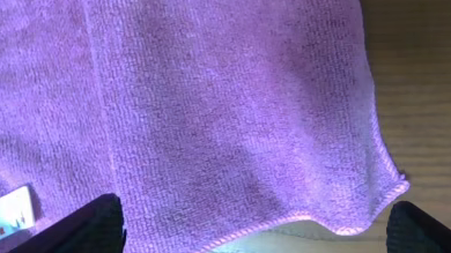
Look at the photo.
Would the white tag at [5, 217] sit on the right once the photo is rotated through 180 degrees? Yes
Swinging the camera to the left, is the white tag at [5, 217] lost from view earlier or later than the middle of the current shot? Later
